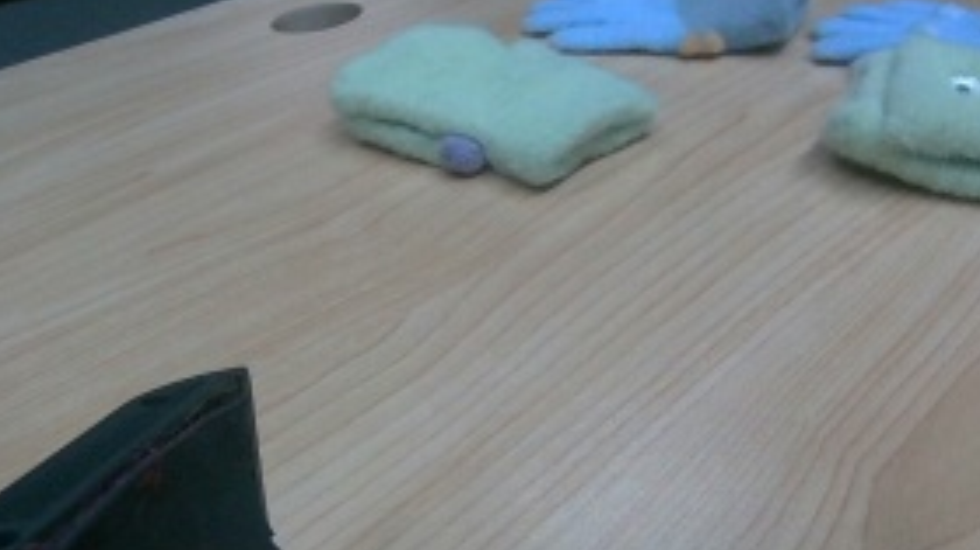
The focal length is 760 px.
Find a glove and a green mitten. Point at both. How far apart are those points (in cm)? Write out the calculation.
Glove: pixel (656, 15), depth ≈ 34.2 cm
Green mitten: pixel (470, 103), depth ≈ 26.4 cm
Offset in the image plane ≈ 10.1 cm
Depth offset = 34.2 - 26.4 = 7.8 cm
Distance = √(offset in the image plane² + depth offset²) = √(10.1² + 7.8²) = 12.8 cm
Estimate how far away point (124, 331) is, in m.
0.213
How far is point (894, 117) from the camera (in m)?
0.225
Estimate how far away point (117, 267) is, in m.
0.238
